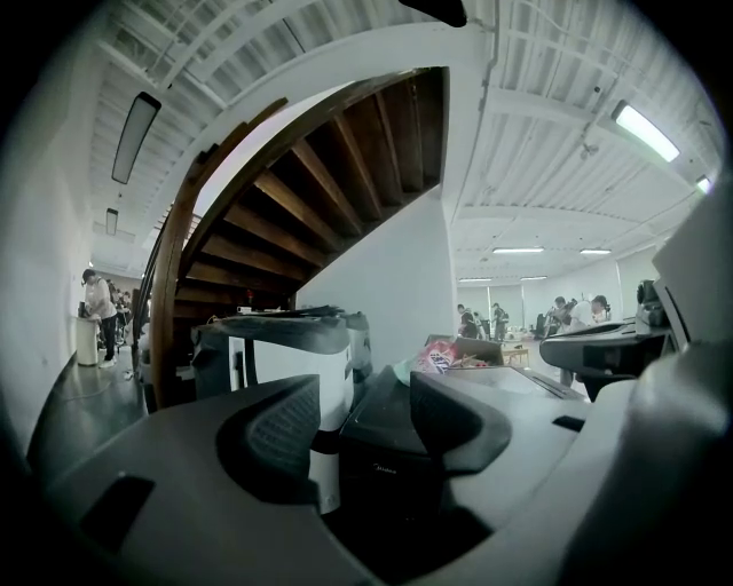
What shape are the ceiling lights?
Long rectangles
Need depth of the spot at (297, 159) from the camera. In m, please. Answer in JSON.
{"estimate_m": 0.85}
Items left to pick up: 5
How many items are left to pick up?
There are 5 items left to pick up.
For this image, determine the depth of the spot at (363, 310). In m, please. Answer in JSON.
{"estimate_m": 1.90}
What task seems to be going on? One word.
Unclear
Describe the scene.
A fisheye view shows a bright indoor space with white walls, a white ribbed ceiling and a dark wooden staircase curving upward. Black and white equipment fills the foreground, with a colourful plastic-wrapped item near the middle. Several people are standing or working in the background on both sides.
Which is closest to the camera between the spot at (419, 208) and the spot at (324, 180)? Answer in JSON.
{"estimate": "spot at (324, 180)"}
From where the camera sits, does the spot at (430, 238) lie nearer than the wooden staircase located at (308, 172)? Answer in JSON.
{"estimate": false}
